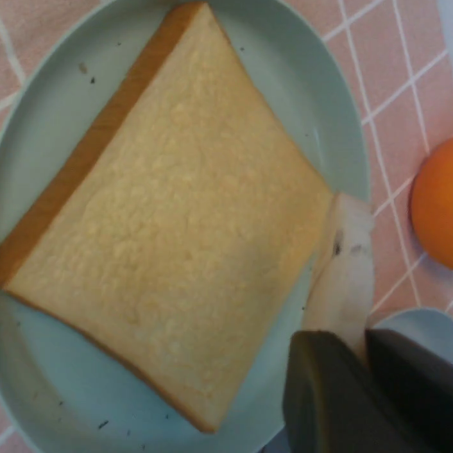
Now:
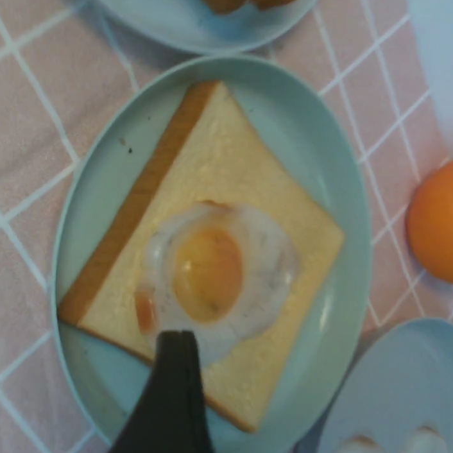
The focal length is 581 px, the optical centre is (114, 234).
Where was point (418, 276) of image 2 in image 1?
[418, 260]
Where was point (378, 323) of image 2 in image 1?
[370, 311]
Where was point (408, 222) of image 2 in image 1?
[412, 197]
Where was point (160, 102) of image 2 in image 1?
[133, 25]
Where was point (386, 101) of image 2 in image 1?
[399, 58]
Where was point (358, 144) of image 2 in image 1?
[364, 101]
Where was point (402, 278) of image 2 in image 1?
[400, 260]
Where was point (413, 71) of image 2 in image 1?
[432, 27]
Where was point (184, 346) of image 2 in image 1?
on the gripper
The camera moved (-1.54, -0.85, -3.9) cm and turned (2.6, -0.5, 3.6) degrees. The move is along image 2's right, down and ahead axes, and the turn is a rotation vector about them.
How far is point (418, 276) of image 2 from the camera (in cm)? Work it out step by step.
Same point in image 1: (418, 260)
Lens distortion: small
Corrected for the turn = (418, 260) rotated by (-2.6, 0.5, -3.6) degrees = (427, 267)
Shift in x = 427 − 418 = 9 px, too small to triangulate
Depth by eye ≈ 37.8 cm
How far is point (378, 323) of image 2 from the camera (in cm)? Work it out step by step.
Same point in image 1: (370, 311)
Lens distortion: small
Corrected for the turn = (370, 311) rotated by (-2.6, 0.5, -3.6) degrees = (383, 322)
Shift in x = 383 − 378 = 5 px, too small to triangulate
Depth by eye ≈ 35.1 cm
